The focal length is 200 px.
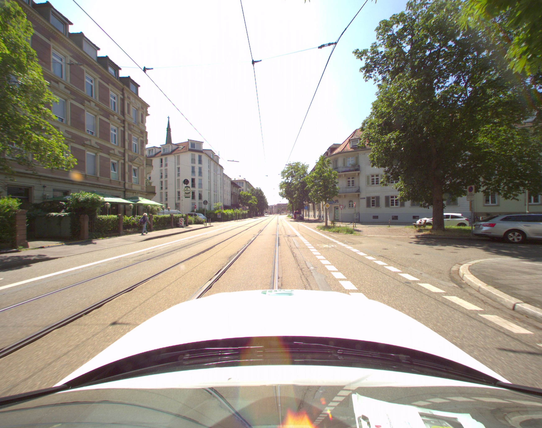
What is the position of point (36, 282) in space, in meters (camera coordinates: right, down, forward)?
(-5.81, 1.68, 4.93)

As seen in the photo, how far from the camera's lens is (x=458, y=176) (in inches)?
489

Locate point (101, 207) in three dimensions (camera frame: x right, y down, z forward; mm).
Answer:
(-10452, -315, 12263)

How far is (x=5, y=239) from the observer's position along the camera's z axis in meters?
8.31

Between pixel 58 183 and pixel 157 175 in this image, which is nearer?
pixel 58 183

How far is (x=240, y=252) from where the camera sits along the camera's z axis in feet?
27.7

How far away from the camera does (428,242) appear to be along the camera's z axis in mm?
10435

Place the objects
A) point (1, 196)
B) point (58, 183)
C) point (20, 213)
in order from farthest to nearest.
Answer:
point (58, 183) → point (1, 196) → point (20, 213)

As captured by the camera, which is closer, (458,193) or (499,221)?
(499,221)

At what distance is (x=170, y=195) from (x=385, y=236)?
46.2 m

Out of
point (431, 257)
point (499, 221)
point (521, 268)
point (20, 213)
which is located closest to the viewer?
point (521, 268)

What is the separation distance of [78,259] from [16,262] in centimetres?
158

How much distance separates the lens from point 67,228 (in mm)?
11668

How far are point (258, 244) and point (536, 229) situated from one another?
42.8 ft

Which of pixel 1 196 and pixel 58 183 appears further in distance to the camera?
pixel 58 183

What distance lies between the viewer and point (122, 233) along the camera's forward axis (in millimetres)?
14391

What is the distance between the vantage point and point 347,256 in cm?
734

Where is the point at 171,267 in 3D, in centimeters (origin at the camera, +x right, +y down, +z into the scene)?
(-303, 160, 596)

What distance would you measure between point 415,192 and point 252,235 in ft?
41.7

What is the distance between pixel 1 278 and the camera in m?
5.50

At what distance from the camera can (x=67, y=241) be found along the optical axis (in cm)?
1145

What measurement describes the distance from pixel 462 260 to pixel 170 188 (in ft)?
167

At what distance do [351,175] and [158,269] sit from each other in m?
31.8
